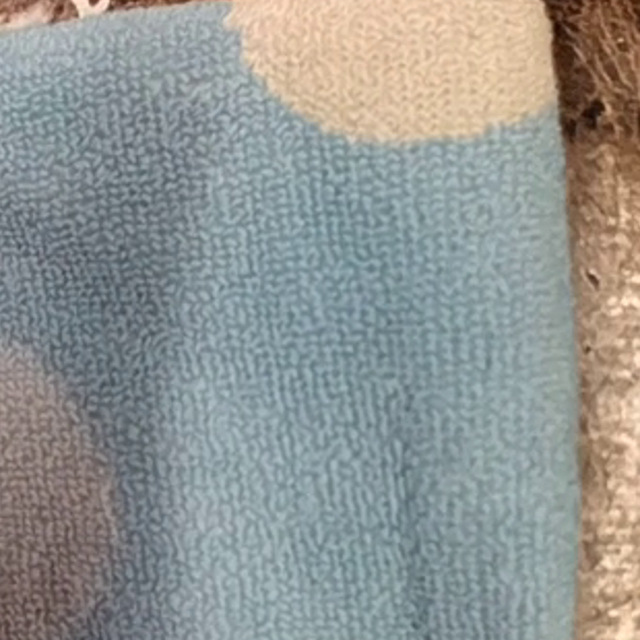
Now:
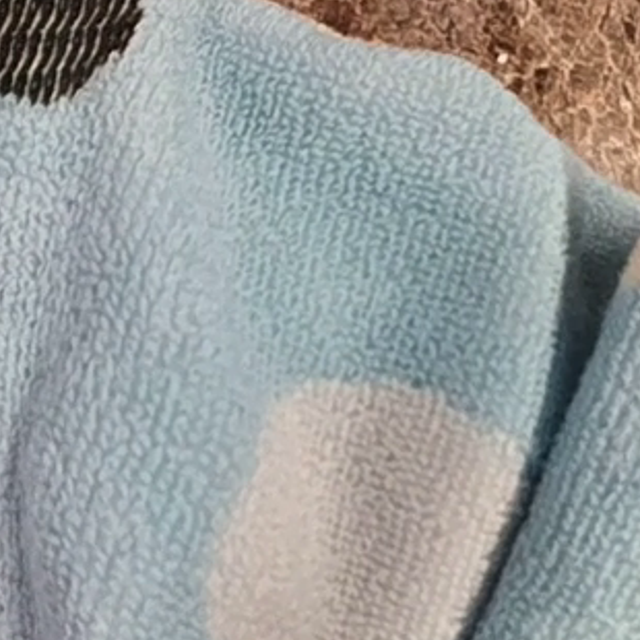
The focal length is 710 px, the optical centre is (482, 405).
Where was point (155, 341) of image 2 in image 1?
out of view
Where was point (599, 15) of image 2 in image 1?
out of view
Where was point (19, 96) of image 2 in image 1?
out of view
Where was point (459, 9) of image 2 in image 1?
out of view
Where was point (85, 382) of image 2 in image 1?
out of view
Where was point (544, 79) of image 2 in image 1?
out of view
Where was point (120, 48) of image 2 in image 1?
out of view
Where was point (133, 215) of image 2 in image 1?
out of view
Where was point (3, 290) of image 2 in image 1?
out of view
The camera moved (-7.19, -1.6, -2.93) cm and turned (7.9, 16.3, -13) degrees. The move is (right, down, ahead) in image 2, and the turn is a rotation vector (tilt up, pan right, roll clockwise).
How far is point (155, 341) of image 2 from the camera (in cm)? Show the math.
Match in image 1: out of view, so can't triangulate
Depth by eye: about 6.7 cm
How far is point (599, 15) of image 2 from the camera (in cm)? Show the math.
Match in image 1: out of view, so can't triangulate
Depth by eye: about 12.0 cm
